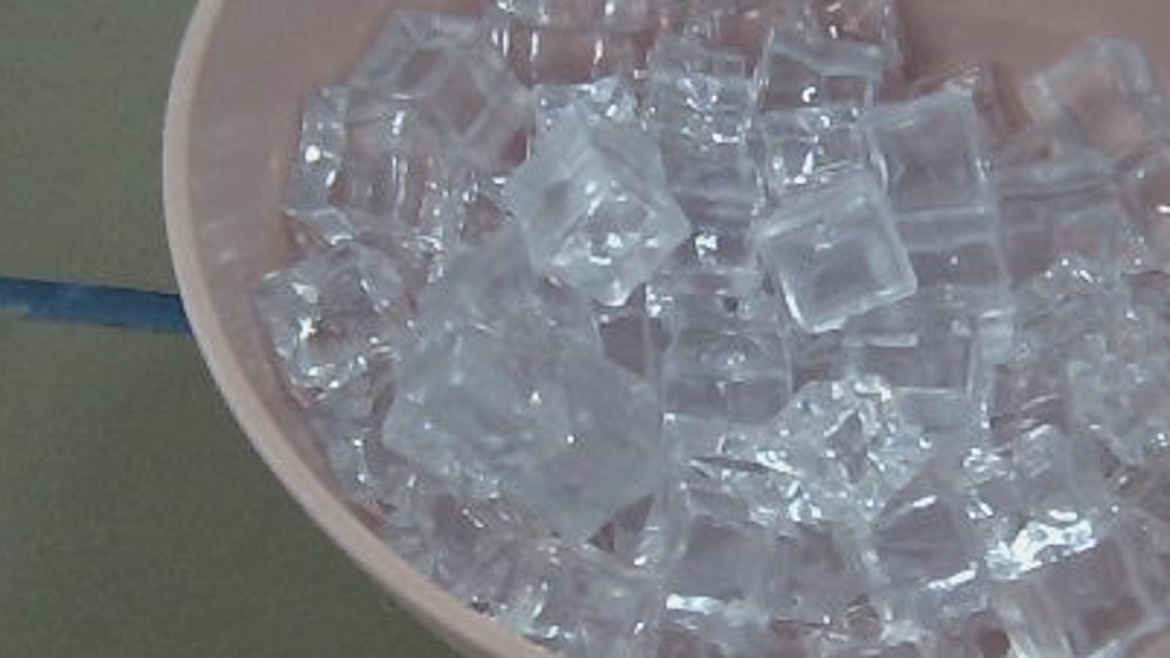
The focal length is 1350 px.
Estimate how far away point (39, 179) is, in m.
0.30
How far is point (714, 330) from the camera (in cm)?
23.7
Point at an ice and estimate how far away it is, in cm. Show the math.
Pixel: (828, 246)
Edge pixels: (775, 279), (895, 225)
Apparent span = √((895 − 775)² + (279 − 225)²) = 132 px
Actual span ≈ 2.5 cm
Depth = focal length × actual span / apparent span = 1350 × 2.5 / 132 = 25.6 cm
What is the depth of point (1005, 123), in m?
0.28
